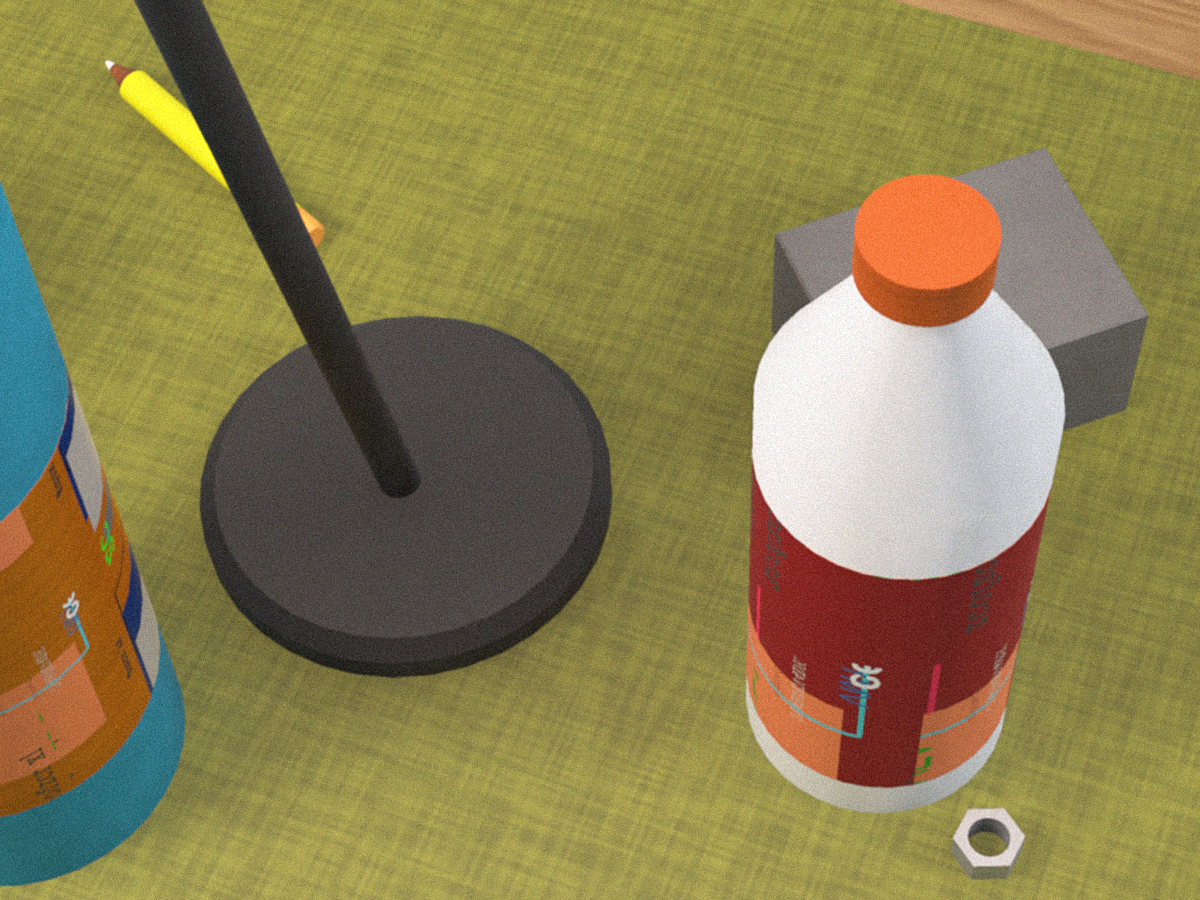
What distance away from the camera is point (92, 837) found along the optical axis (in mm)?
670

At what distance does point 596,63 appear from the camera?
2.717 ft

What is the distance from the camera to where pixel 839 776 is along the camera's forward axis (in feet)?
2.185

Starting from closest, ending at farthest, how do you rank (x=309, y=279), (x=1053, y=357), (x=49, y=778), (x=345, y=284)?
(x=309, y=279) → (x=49, y=778) → (x=1053, y=357) → (x=345, y=284)

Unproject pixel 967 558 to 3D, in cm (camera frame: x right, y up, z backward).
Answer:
(8.2, -2.4, -57.6)

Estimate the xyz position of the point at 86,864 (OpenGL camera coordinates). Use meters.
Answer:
(-0.135, -0.109, -0.678)

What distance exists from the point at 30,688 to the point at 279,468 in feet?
0.452

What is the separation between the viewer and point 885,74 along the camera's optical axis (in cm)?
82.1

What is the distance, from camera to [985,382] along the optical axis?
0.550 m

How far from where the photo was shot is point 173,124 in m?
0.807

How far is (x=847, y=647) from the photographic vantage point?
2.002ft

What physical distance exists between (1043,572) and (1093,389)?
0.180ft

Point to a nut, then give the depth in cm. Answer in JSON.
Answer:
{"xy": [995, 826], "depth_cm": 67.1}

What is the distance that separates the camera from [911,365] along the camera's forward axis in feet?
1.784

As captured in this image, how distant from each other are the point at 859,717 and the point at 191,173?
29.9 centimetres

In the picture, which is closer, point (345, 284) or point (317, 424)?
point (317, 424)

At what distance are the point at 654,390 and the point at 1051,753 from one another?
15.9 cm

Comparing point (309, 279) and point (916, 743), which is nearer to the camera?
point (309, 279)
